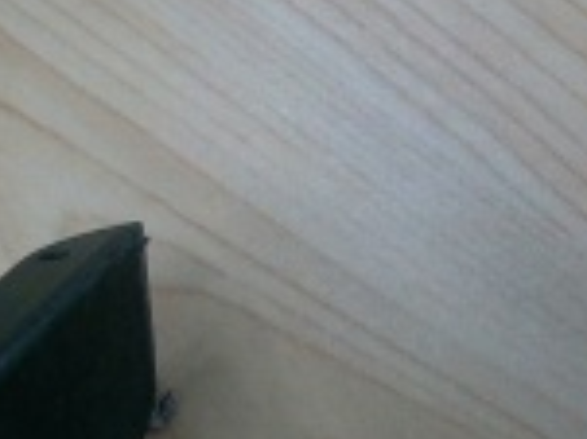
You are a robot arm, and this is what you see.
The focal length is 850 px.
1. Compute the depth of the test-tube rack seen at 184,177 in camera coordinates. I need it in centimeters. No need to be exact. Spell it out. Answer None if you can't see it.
None
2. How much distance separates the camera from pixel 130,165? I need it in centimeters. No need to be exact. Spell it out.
twelve centimetres
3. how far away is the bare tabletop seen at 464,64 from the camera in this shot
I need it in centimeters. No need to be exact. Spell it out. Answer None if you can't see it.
twelve centimetres
